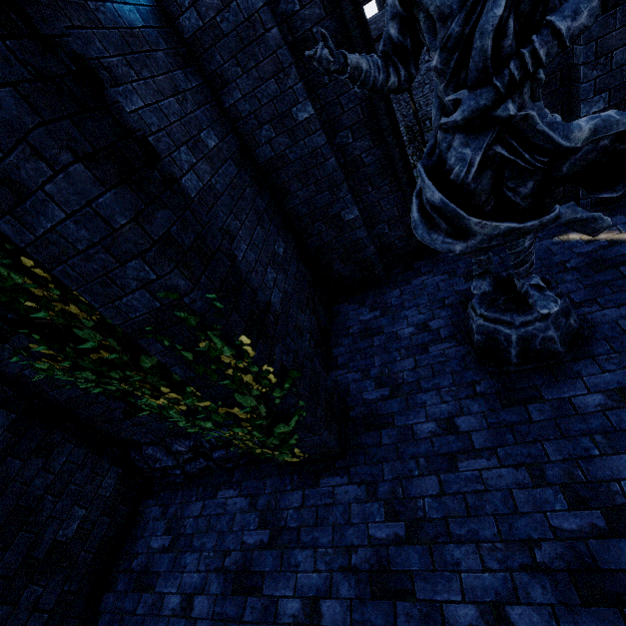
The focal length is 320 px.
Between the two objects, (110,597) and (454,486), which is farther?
(110,597)

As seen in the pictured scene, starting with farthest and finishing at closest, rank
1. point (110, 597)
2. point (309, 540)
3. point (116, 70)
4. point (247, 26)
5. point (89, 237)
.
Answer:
point (110, 597) → point (247, 26) → point (309, 540) → point (116, 70) → point (89, 237)

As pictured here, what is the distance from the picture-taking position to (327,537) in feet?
10.4

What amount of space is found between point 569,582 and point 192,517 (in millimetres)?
3912

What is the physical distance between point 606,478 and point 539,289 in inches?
66.5

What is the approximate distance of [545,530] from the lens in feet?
8.17

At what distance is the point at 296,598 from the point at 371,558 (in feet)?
2.66

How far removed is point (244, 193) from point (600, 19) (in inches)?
163

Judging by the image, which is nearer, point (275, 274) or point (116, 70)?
point (116, 70)

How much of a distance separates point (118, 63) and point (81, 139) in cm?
147

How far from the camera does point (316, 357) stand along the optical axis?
4.52m

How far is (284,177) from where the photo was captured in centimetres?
456

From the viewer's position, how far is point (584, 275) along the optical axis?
153 inches

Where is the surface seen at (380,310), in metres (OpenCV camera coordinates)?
(1.10, -0.05, 5.19)

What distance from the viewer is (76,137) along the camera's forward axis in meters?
1.74

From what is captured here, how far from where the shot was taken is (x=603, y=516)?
7.87 ft

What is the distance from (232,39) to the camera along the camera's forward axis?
142 inches

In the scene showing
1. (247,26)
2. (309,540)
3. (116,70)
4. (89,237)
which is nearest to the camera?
(89,237)

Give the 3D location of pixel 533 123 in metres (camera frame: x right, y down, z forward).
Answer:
(1.37, -1.17, 1.99)

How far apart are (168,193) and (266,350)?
144 centimetres

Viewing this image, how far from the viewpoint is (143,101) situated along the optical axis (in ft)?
9.20

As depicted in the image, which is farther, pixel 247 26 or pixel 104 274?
pixel 247 26

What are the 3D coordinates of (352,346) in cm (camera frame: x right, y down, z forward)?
(61, 52, 490)
